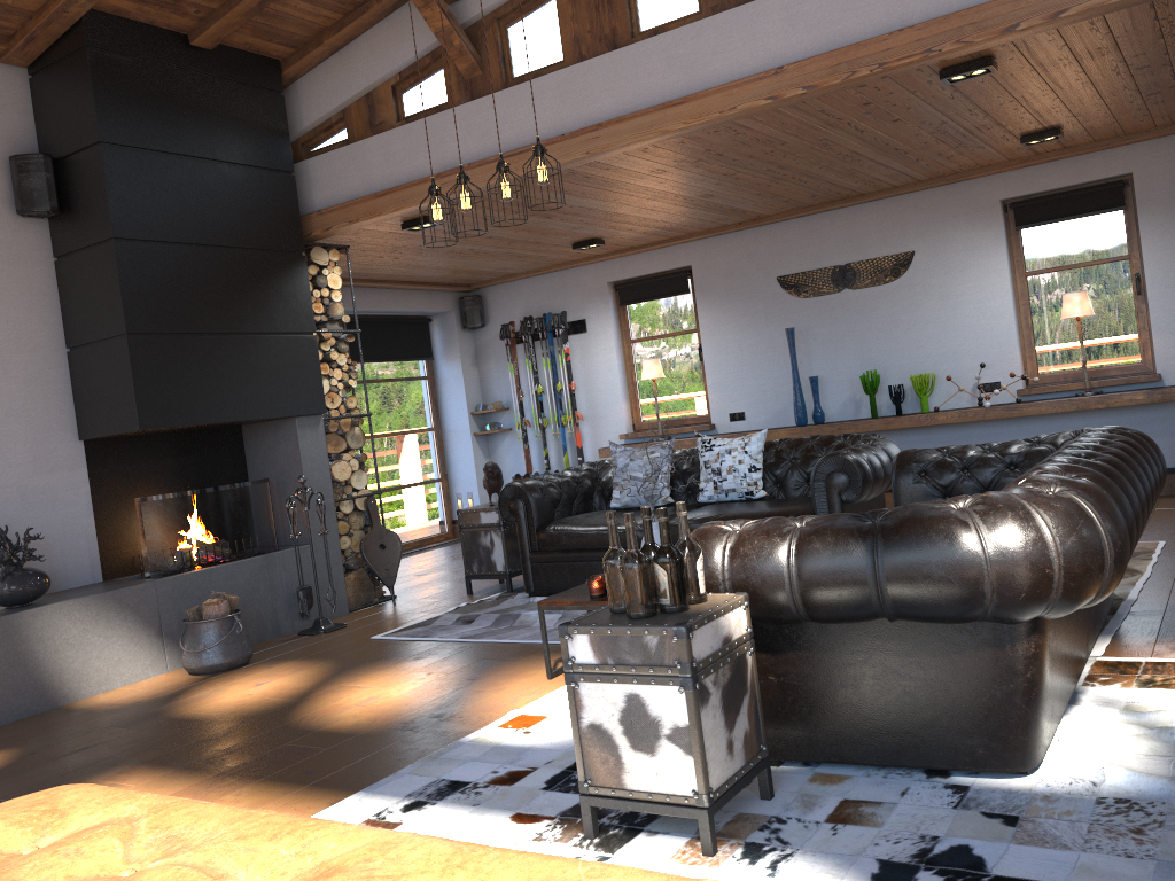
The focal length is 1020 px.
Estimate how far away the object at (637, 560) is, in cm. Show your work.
Edge pixels: (630, 512), (642, 618)
Real size ≈ 29.2 cm
Size in the image = sqrt((642 - 630)^2 + (618 - 512)^2) = 107 px
Distance = focal length * real size / size in the image = 1020 * 29.2 / 107 = 278.4 cm
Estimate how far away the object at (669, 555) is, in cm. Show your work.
Edge pixels: (663, 506), (673, 612)
Real size ≈ 29.3 cm
Size in the image = sqrt((673 - 663)^2 + (612 - 506)^2) = 106 px
Distance = focal length * real size / size in the image = 1020 * 29.3 / 106 = 281.9 cm
